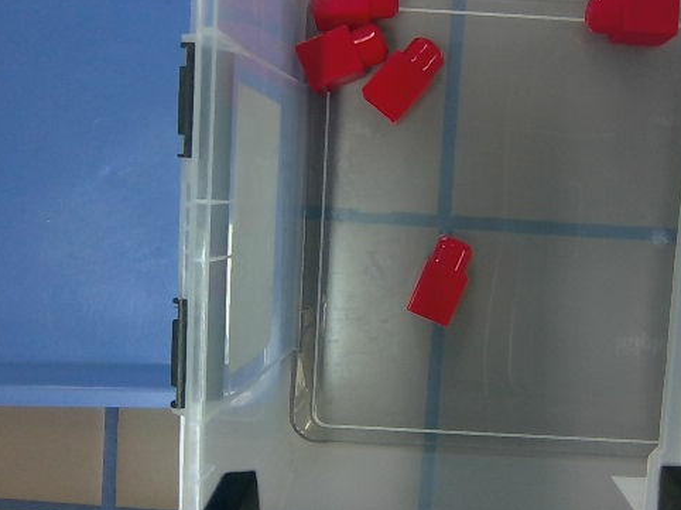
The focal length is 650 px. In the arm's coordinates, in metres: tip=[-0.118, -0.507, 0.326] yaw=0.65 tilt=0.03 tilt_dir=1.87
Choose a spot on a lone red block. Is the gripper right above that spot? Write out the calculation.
Lone red block: at (442, 281)
Going straight down, the gripper lands at: (418, 298)
Gap right in the image ≈ 0.017 m
Gap up in the image ≈ 0.011 m
Image right, in the arm's axes = (cos(yaw), sin(yaw)) = (cos(0.65), sin(0.65)) = (0.796, 0.605)
Image up, in the arm's axes = (-sin(yaw), cos(yaw)) = (-0.605, 0.796)
Move = gap right × image right + gap up × image up = 0.017 × (0.796, 0.605) + 0.011 × (-0.605, 0.796) = (0.007, 0.019) m
Goal = tip + move = (-0.118, -0.507) + (0.007, 0.019) = (-0.111, -0.488) m
Distance to move = √(0.007² + 0.019²) = 0.02025 m
Lined up (within 0.02 m)? 0.02025 ≥ 0.02, so no
